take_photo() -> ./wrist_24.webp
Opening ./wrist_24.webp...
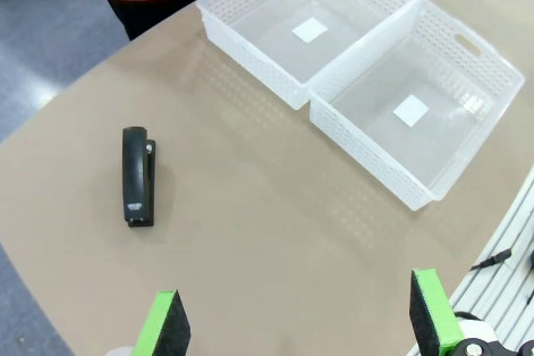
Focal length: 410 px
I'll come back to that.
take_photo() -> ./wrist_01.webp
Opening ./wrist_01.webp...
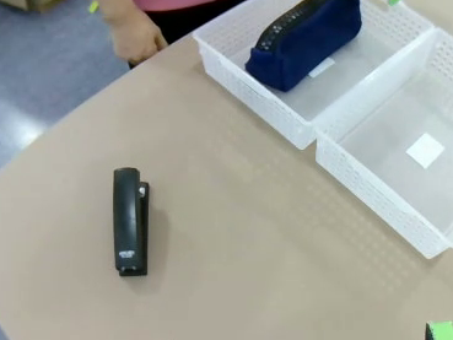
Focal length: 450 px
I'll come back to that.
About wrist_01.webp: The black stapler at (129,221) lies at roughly 19 inches from the camera.
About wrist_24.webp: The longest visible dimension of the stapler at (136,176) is 5 inches.
